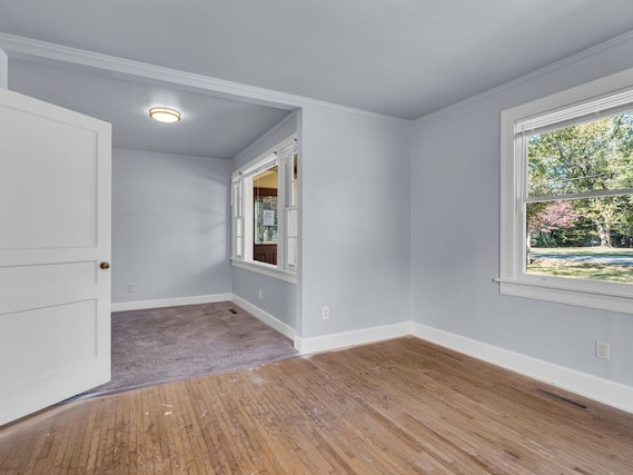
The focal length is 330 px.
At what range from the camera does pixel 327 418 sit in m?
2.16

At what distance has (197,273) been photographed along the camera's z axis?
221 inches

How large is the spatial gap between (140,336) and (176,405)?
1.84 meters

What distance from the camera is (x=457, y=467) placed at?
5.66ft

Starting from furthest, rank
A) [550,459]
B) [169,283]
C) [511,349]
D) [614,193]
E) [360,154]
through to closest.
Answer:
[169,283], [360,154], [511,349], [614,193], [550,459]

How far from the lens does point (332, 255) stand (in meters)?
3.48

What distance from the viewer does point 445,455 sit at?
1.82 metres

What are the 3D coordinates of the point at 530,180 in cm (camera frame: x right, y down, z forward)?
(183, -49, 292)

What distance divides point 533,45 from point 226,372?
344 centimetres

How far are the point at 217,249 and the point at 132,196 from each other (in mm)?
1567

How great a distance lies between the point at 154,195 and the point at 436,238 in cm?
431

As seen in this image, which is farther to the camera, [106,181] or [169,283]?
[169,283]

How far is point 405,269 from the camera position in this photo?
156 inches

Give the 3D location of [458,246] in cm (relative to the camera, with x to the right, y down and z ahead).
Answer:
(144, 9, 344)

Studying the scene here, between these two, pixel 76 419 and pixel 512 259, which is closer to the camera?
pixel 76 419

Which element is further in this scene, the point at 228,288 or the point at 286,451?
the point at 228,288

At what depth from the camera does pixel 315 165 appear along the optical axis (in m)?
3.37

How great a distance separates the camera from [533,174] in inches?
114

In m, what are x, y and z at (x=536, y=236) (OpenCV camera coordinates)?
(1.87, -0.01, 2.89)

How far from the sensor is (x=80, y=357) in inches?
94.6

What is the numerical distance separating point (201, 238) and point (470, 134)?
433 cm

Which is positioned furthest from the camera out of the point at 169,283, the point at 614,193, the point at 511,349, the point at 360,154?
the point at 169,283

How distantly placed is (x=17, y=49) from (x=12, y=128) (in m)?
0.63
